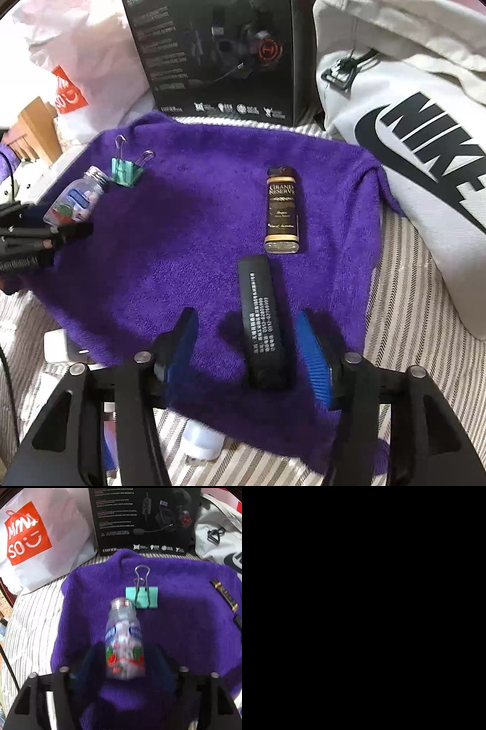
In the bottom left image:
Relative to the camera, is the green binder clip at (x=142, y=597) nearer than the spot at (x=92, y=529)?
A. No B. Yes
B
Along the viewing direction, how far away is the black headset box at (x=144, y=519)?
A. 3.7 cm B. 16.4 cm C. 7.8 cm D. 1.7 cm
B
At what distance from the camera does the spot at (x=176, y=675) appear?
A. 6.1 cm B. 10.1 cm C. 3.6 cm
A
From the viewpoint of this shot, is the purple towel at (x=181, y=627) under 7.8 cm away?
A. No B. Yes
A
Nearer to camera: the spot at (x=176, y=533), or the spot at (x=162, y=622)?
A. the spot at (x=162, y=622) B. the spot at (x=176, y=533)
A
How much distance separates the camera from the spot at (x=76, y=582)?
A. 15.0 cm B. 50.7 cm C. 27.5 cm
A
